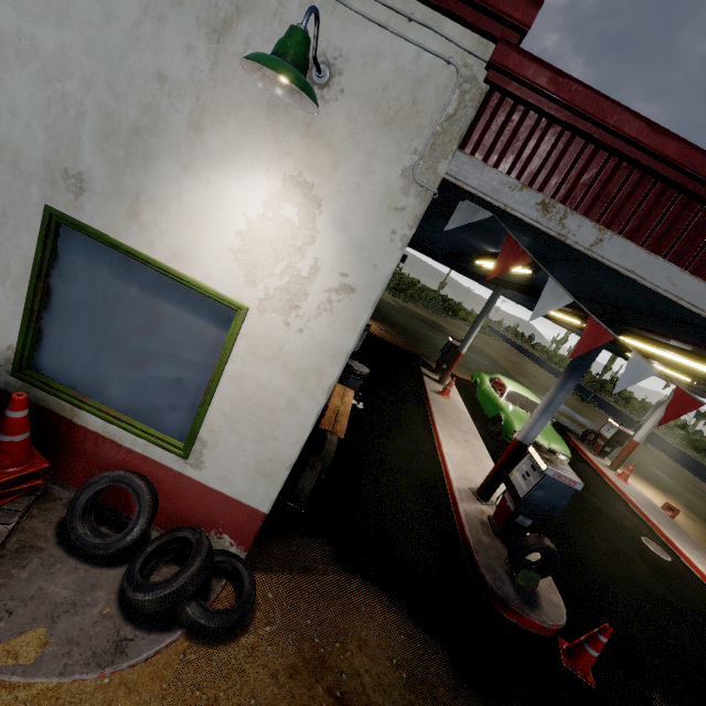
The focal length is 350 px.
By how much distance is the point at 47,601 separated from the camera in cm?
268

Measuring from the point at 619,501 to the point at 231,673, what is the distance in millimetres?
12556

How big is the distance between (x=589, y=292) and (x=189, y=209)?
6.02 metres

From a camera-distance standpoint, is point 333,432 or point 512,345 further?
point 512,345

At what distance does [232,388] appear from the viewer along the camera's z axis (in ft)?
9.93

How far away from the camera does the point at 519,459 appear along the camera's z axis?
6.38 m

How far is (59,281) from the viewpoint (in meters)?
2.96

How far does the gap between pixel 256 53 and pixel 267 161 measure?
2.52 feet

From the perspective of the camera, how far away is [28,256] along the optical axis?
9.43 ft

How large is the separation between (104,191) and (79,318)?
110 cm

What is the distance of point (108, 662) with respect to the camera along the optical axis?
254cm

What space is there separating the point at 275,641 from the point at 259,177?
12.8 ft

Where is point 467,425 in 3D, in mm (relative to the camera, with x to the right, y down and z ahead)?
(3270, 2069, 10109)

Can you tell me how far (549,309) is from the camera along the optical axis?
2947 mm

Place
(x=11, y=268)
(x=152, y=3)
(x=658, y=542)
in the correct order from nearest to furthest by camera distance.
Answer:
(x=152, y=3)
(x=11, y=268)
(x=658, y=542)

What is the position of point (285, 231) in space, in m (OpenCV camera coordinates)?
(-0.51, -0.91, 2.63)

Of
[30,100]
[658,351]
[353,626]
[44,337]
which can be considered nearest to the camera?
[30,100]

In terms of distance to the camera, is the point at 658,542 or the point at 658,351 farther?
the point at 658,542

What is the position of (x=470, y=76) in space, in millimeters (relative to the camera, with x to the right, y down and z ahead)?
(753, -1771, 2262)

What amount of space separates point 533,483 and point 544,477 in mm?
225

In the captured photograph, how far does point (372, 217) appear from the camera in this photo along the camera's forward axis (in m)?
2.55

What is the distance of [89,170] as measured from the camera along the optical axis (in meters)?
2.64

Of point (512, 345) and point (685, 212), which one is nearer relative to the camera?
point (685, 212)
